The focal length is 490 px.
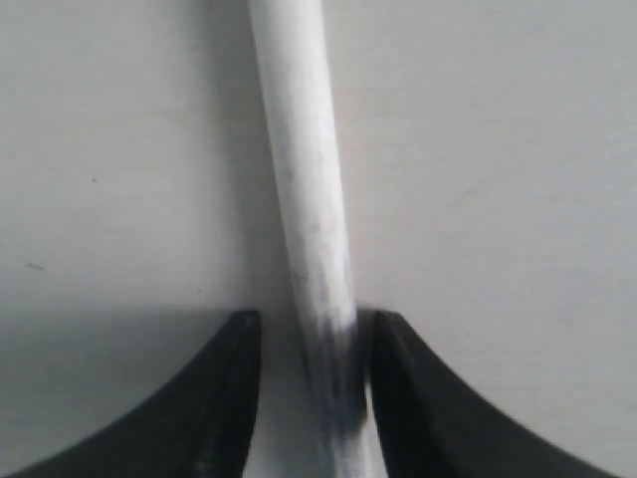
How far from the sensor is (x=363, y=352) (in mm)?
128

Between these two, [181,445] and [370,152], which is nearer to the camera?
[181,445]

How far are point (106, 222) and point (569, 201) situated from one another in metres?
0.110

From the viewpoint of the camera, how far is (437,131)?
0.112 m

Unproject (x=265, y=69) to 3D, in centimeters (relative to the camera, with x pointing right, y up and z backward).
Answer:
(-1.1, 3.2, -10.6)

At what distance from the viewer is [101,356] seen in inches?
5.03

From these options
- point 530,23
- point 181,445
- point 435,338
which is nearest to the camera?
point 181,445

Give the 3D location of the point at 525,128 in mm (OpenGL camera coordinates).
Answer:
(47, 20, -112)

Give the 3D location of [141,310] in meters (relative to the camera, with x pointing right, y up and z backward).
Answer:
(-0.044, -0.024, -0.124)

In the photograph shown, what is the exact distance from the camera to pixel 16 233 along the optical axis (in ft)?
0.387

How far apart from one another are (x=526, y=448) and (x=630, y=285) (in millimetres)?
77

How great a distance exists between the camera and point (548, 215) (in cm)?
11.8

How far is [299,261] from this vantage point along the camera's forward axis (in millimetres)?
115

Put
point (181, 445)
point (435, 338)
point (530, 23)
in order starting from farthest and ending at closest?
point (435, 338)
point (530, 23)
point (181, 445)

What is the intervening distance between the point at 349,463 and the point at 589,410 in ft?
0.217

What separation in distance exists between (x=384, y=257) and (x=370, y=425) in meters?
0.049

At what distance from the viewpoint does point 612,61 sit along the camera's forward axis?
0.355 ft

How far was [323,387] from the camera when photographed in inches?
4.83

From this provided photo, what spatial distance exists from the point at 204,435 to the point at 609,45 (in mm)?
111

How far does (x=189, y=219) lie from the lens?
117 mm

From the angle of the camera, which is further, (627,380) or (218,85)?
(627,380)

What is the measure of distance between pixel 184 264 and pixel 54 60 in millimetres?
53
